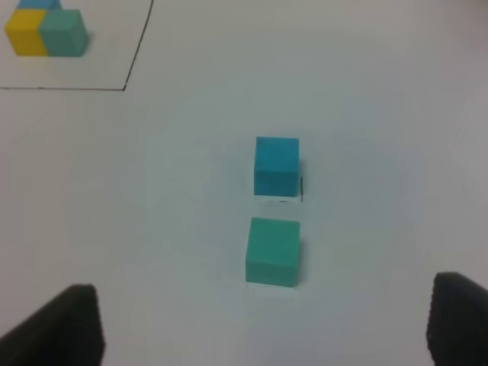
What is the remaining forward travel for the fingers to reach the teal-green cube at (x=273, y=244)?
22.2 centimeters
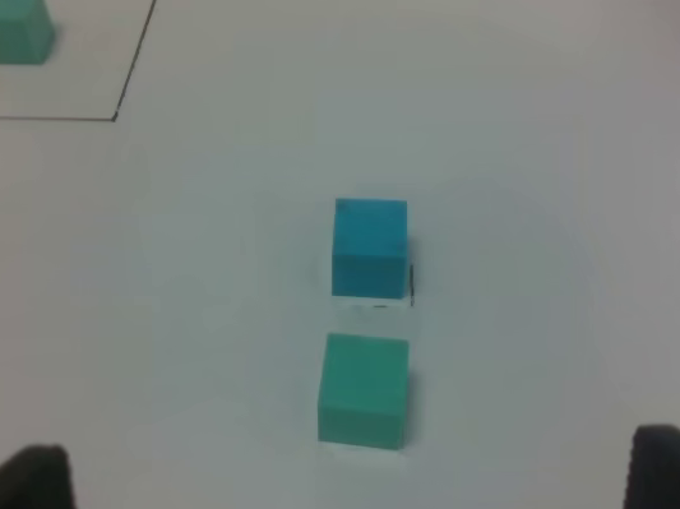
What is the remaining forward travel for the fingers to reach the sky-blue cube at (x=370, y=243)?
29.2 centimeters
